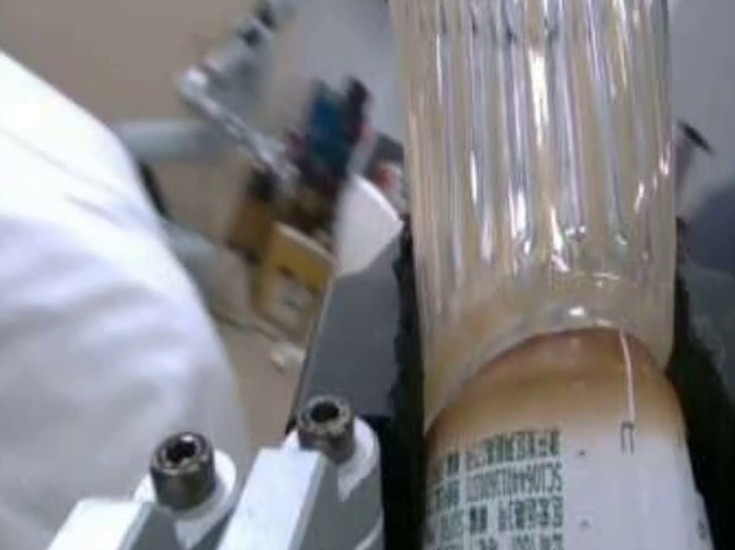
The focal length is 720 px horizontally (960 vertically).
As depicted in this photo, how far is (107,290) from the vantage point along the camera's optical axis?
1.961ft

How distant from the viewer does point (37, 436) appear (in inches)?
21.42

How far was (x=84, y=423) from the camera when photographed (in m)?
0.56

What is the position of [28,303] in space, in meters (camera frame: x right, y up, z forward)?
(-0.244, -0.015, 0.555)

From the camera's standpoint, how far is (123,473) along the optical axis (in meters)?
0.56

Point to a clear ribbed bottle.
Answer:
(535, 120)

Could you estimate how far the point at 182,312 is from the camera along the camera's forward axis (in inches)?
25.88

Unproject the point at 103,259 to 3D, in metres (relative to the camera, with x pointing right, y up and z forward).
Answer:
(-0.212, 0.010, 0.613)

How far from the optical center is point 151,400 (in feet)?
1.95

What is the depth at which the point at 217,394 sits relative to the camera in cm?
68.3

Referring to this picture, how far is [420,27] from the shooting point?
110 millimetres
